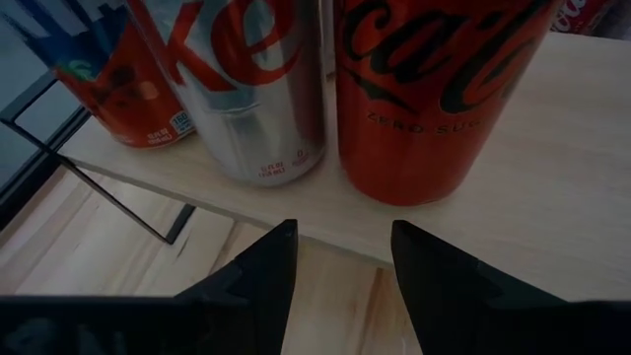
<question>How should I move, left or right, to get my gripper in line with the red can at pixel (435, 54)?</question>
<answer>right</answer>
